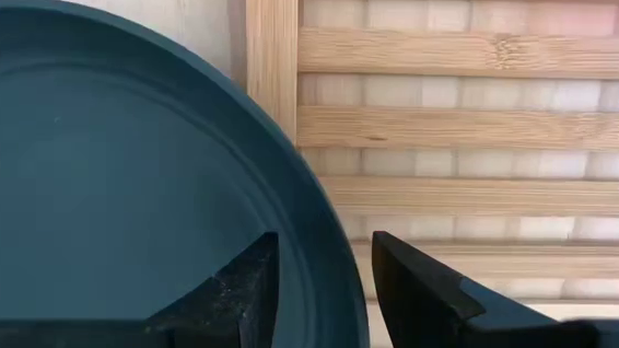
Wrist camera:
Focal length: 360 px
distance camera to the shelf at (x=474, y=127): 138 mm.
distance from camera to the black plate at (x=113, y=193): 128 mm.
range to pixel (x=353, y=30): 129 mm.
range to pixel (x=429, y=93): 135 mm.
